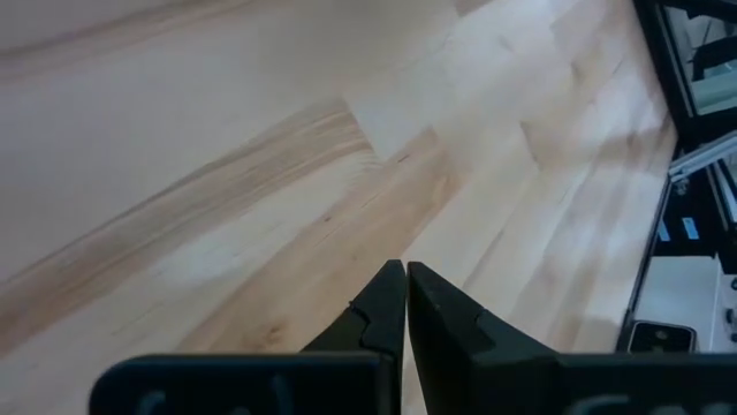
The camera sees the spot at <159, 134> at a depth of 13.2 cm.
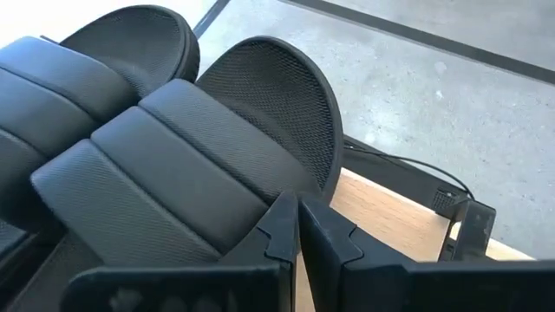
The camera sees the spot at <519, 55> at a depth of 133.2 cm.
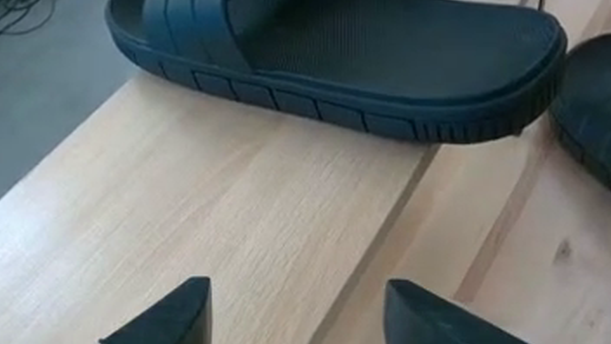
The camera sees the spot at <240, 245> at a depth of 23.3 cm.
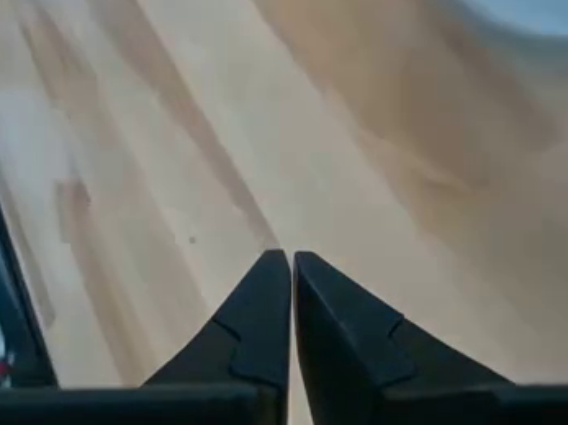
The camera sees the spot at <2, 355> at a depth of 225.2 cm.
